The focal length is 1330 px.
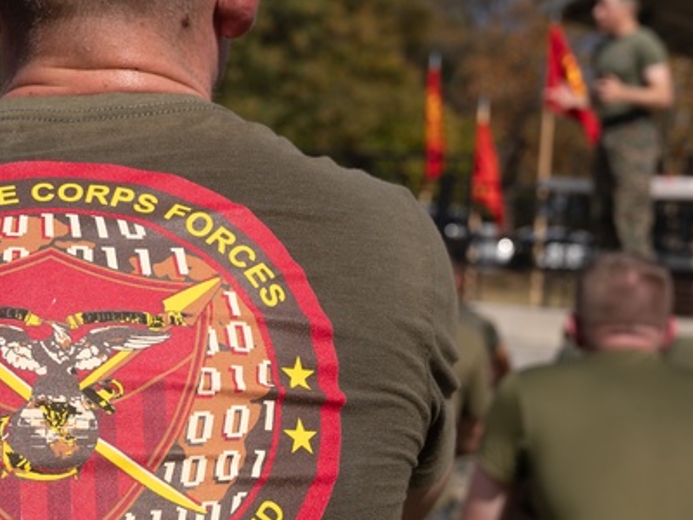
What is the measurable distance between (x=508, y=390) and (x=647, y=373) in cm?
44

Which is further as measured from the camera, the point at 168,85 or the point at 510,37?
the point at 510,37

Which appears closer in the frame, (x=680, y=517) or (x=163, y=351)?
(x=163, y=351)

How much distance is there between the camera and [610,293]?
4.31m

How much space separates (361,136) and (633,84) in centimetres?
1918

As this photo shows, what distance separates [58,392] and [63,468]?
8 cm

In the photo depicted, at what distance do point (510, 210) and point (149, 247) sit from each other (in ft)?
72.2

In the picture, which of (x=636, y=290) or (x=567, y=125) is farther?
(x=567, y=125)

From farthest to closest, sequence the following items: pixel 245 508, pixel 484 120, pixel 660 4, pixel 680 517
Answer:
1. pixel 660 4
2. pixel 484 120
3. pixel 680 517
4. pixel 245 508

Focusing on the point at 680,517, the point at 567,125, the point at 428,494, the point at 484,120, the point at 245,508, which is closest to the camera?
the point at 245,508

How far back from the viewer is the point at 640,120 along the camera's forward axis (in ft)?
31.2

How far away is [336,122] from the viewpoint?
28.0 metres

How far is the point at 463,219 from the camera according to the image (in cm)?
1356

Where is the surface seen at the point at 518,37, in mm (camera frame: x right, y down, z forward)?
(4713, -6087, 35947)

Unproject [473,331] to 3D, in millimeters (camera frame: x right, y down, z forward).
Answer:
(612, 343, 6364)

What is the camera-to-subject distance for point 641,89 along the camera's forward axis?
9.20 meters

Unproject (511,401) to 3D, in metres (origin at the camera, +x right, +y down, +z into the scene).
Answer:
(0.53, 0.45, 4.21)

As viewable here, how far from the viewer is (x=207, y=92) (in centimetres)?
167

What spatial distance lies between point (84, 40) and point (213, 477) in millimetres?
574

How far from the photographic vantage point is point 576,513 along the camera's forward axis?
13.2 feet

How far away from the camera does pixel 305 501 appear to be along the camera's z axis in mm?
1419

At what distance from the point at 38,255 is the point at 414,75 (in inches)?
1170

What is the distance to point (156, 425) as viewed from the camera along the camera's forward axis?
1.37m
